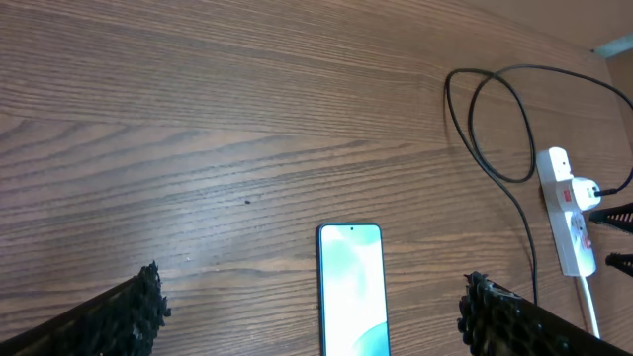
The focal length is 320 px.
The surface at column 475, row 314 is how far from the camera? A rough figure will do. roughly 9 cm
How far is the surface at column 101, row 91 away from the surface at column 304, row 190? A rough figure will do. roughly 19 cm
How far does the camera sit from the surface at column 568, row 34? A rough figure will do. roughly 67 cm
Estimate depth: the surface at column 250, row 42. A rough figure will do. roughly 33 cm
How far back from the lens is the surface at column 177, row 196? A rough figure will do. roughly 27 cm
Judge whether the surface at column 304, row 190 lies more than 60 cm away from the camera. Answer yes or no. no
